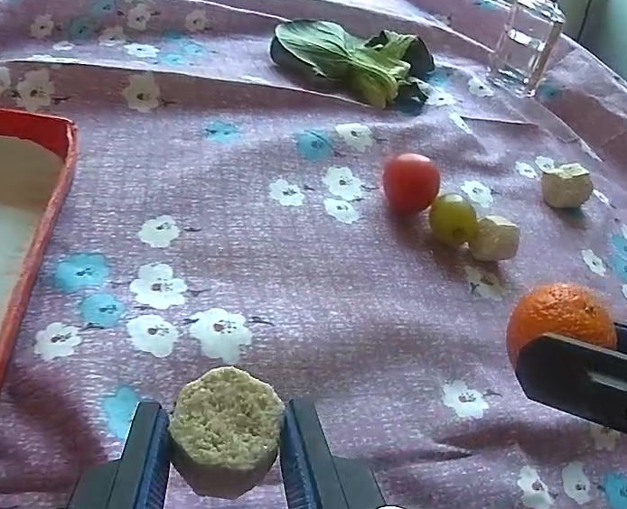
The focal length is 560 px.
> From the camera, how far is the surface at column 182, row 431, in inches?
~4 inches
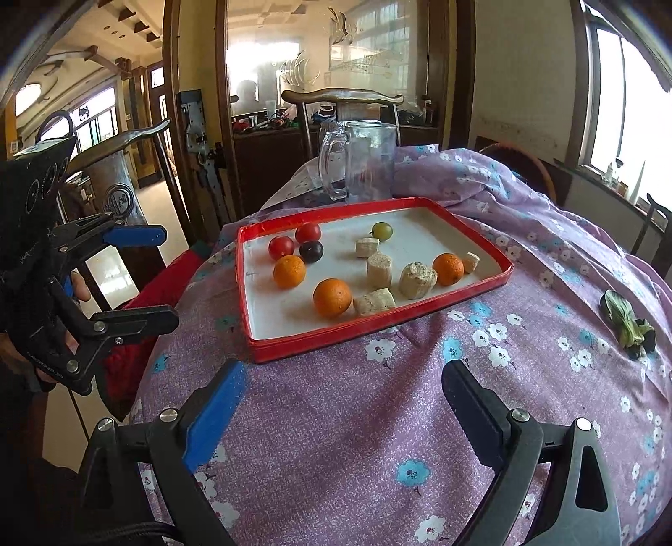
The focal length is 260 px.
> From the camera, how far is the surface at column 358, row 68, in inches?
~41 inches
